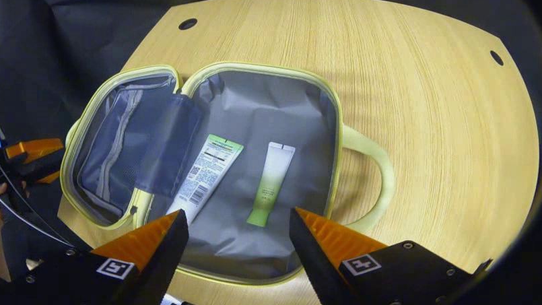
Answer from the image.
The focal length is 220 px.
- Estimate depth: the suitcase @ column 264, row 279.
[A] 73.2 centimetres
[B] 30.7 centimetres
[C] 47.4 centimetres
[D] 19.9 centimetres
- [D] 19.9 centimetres
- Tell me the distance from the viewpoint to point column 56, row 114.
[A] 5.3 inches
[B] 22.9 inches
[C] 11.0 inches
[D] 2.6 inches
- [B] 22.9 inches
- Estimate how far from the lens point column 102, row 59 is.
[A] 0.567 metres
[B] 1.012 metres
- [A] 0.567 metres
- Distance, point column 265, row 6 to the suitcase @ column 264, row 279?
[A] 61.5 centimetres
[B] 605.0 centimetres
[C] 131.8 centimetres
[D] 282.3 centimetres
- [A] 61.5 centimetres
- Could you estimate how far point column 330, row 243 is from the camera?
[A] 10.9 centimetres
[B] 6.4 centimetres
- [A] 10.9 centimetres
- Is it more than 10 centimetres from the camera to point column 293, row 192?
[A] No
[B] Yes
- [B] Yes
